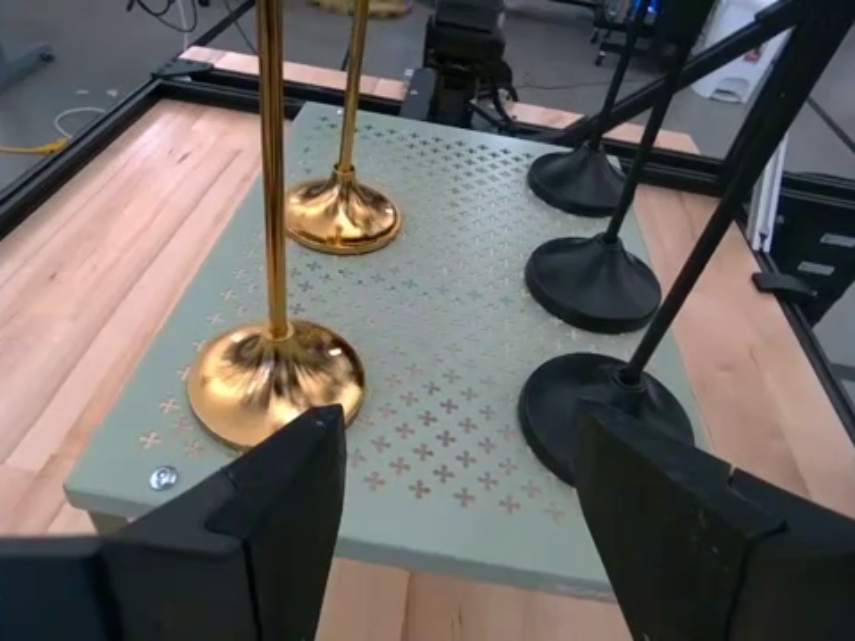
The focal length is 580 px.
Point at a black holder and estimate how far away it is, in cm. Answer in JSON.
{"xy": [589, 279], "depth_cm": 28.5}
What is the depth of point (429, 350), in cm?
25.9
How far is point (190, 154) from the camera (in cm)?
63.4
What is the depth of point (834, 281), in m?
0.76
